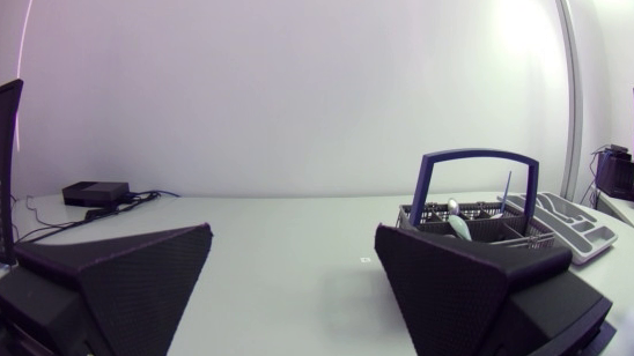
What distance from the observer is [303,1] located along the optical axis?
0.673 meters

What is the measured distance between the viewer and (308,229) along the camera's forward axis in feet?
1.903

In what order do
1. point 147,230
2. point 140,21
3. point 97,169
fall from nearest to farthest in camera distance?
point 147,230
point 140,21
point 97,169

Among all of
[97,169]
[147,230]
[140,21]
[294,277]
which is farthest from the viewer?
[97,169]

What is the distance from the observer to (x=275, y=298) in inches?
13.49

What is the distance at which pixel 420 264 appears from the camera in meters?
0.075

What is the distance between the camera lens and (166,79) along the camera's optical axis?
0.679 meters

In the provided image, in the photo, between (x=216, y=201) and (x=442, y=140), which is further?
(x=442, y=140)

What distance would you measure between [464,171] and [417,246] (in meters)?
0.948

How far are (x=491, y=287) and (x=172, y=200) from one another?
0.833m

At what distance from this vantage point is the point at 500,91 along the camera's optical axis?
0.817 metres

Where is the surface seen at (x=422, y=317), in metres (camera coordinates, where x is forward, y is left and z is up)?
(0.070, -0.034, -0.044)

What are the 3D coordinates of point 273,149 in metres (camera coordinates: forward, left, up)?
(0.773, 0.129, 0.085)

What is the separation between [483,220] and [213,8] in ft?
2.843

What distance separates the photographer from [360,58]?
0.737 meters

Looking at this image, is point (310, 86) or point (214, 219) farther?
point (310, 86)

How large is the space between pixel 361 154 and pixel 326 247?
392mm

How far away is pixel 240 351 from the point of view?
23.8 centimetres

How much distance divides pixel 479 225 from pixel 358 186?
522 mm

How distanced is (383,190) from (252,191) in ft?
1.378

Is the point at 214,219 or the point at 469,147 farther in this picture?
the point at 469,147

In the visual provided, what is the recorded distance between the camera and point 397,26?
0.721m

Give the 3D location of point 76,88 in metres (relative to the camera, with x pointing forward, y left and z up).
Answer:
(0.625, 0.886, 0.330)
